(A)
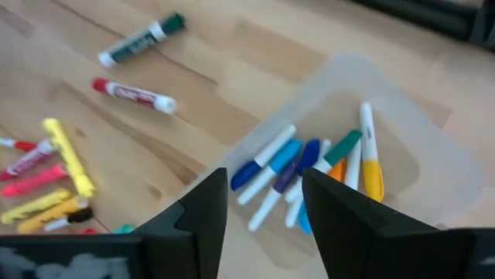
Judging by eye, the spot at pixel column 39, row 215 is thirty-four centimetres from the camera.
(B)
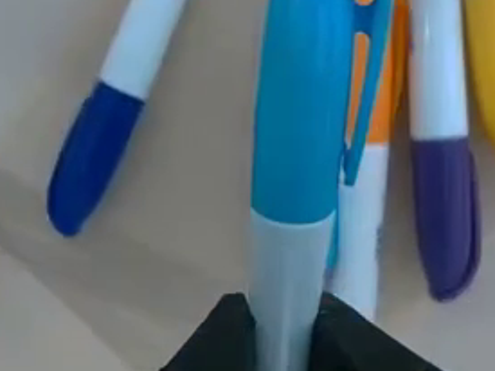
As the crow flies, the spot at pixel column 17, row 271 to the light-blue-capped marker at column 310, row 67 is twelve centimetres.
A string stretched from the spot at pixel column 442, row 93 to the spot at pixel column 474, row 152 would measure two centimetres.
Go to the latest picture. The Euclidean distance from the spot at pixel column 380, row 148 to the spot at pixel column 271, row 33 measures six centimetres.
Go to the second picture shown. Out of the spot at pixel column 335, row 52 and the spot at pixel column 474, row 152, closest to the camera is the spot at pixel column 335, row 52.
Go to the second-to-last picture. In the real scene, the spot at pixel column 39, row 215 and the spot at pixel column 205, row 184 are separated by thirty-eight centimetres, point to point.
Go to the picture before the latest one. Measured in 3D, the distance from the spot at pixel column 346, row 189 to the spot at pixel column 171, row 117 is twenty-five centimetres.
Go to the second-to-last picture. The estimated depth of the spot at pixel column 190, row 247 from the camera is six centimetres.
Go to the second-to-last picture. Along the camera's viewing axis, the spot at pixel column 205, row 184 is nine centimetres out.
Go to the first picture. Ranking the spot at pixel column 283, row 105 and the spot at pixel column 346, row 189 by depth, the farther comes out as the spot at pixel column 283, row 105.
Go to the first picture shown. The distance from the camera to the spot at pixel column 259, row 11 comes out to twenty-seven centimetres.
